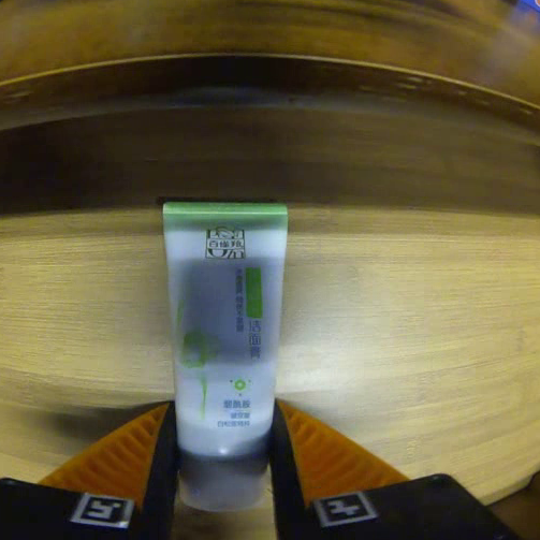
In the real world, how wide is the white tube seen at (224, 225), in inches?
1.4 inches
